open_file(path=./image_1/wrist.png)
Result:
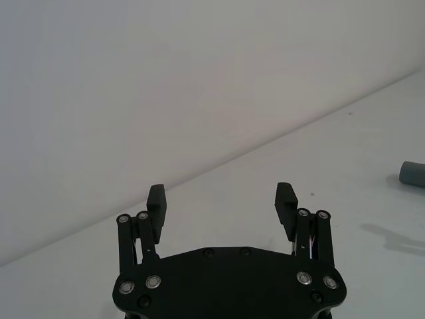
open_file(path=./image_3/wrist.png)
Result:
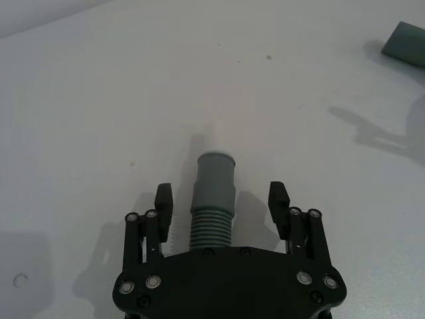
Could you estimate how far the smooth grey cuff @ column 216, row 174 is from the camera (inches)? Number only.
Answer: 6.6
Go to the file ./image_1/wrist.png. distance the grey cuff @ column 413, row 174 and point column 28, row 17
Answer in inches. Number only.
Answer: 19.7
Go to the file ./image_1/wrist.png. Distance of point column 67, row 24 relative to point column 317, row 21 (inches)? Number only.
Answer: 16.9
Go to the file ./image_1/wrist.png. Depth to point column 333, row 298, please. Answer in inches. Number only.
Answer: 3.7
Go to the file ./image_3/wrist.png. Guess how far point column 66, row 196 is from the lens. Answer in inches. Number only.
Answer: 7.8
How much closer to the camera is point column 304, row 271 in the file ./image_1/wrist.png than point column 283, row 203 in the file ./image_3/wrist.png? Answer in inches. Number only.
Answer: 2.0
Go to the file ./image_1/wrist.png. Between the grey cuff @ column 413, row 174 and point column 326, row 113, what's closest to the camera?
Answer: grey cuff @ column 413, row 174
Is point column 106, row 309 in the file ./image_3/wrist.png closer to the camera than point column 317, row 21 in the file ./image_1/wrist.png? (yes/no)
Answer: Yes.
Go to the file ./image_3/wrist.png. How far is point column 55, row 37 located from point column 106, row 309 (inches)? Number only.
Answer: 11.2
